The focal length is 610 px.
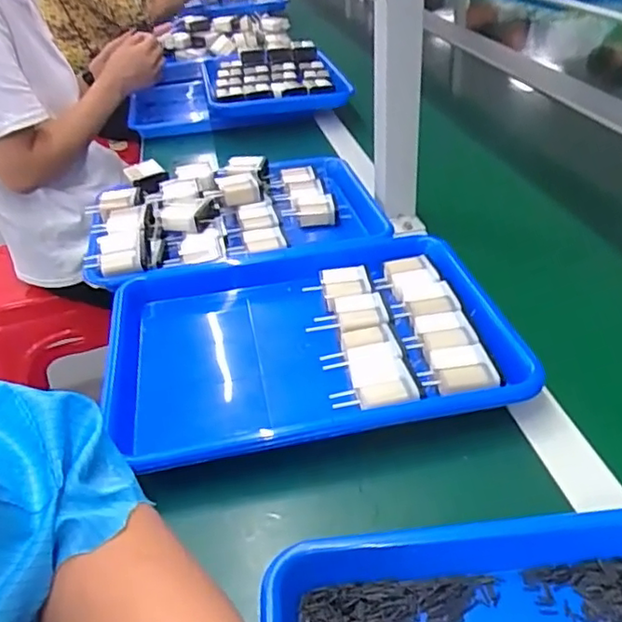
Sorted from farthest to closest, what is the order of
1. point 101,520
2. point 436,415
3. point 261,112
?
point 261,112
point 436,415
point 101,520

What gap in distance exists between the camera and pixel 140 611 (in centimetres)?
26.3

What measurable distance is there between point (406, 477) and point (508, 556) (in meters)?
0.093

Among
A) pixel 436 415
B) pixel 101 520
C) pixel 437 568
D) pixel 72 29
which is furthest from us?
pixel 72 29

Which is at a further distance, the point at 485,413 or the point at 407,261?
the point at 407,261

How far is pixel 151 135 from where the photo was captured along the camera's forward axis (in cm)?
103.8

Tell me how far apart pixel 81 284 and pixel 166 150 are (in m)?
0.290

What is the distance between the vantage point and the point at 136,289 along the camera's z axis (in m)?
0.601

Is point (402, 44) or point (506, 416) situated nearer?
point (506, 416)

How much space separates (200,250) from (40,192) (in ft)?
1.745

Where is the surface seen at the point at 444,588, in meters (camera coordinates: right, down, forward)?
(0.078, 0.161, 0.355)

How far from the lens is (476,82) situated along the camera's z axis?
1989 millimetres

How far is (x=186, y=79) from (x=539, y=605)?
1143 mm

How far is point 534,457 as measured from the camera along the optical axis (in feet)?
1.450

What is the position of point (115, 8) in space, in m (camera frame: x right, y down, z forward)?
(-0.550, -0.853, 1.721)

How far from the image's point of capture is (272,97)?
1.004 metres

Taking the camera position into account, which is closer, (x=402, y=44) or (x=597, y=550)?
(x=597, y=550)

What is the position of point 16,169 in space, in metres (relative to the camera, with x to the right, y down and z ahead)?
(-0.471, -0.226, 0.975)

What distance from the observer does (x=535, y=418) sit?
18.14 inches

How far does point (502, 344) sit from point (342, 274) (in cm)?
17.7

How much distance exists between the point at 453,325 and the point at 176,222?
33.7 centimetres

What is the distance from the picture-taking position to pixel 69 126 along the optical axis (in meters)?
0.996

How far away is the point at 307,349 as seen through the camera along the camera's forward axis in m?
0.533
